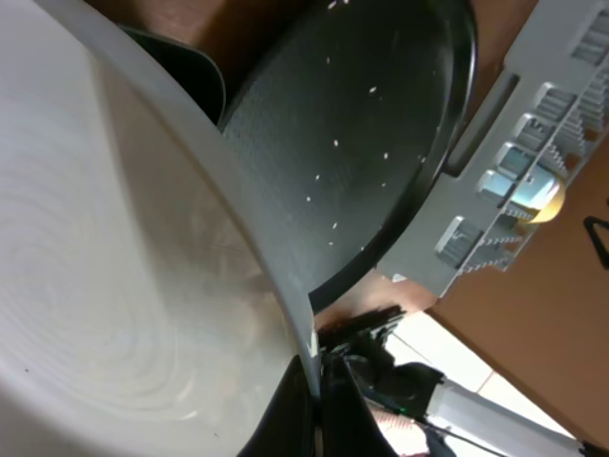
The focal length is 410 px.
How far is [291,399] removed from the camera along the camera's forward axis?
71mm

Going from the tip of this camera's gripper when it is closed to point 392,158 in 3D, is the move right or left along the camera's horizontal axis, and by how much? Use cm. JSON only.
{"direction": "right", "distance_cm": 9.1}

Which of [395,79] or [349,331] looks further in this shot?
[349,331]

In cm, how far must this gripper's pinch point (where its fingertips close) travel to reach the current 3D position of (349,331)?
60.0

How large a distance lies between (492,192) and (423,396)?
31.1 centimetres

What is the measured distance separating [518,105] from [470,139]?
2.68 inches

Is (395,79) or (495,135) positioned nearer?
(395,79)

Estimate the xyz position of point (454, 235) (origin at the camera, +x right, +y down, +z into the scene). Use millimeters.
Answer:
(199, 9, 537)

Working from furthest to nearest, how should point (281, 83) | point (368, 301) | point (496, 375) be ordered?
point (496, 375), point (368, 301), point (281, 83)

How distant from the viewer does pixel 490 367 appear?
103.4 cm

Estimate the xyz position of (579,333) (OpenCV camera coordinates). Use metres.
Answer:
(0.633, 0.242, 0.915)

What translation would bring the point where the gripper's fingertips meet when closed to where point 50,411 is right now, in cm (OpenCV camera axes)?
(-10.7, 4.1, 7.5)

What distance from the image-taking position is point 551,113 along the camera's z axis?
0.479m

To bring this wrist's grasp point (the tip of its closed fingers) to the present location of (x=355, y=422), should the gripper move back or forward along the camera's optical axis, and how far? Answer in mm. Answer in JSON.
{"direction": "back", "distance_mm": 33}

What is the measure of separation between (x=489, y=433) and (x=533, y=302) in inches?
20.49

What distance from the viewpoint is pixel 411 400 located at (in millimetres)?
598

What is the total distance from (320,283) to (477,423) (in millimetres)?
310

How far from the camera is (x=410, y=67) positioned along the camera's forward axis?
0.361 metres

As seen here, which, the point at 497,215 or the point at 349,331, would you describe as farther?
the point at 349,331

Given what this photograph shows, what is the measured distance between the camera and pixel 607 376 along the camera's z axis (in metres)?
0.888

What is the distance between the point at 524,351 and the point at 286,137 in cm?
95.2

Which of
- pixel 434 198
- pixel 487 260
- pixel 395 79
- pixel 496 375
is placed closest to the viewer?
pixel 395 79

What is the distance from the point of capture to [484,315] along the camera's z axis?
3.384 ft

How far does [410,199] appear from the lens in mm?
520

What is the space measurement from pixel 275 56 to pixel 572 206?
0.913 meters

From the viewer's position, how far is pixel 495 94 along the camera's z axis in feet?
1.702

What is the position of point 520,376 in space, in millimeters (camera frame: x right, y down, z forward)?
(535, 365, 988)
